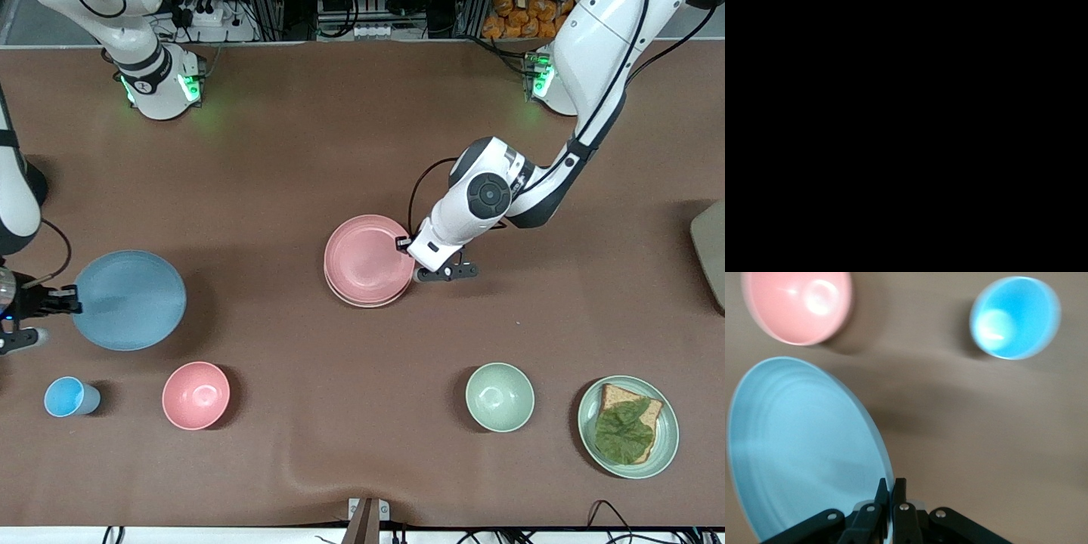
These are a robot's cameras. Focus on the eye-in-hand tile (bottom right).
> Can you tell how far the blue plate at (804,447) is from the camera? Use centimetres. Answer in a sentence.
I'd estimate 19.4cm.
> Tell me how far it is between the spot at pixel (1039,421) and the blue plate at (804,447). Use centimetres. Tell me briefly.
Estimated: 30.2cm.
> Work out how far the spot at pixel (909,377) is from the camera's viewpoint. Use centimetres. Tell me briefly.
Roughly 32.4cm.
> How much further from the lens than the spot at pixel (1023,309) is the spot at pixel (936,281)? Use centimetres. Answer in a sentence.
Depth difference is 5.2cm.
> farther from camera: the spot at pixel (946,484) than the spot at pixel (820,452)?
yes
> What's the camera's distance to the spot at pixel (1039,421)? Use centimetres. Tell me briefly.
Around 30.9cm.
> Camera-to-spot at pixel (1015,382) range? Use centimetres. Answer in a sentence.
That's 30.3cm.
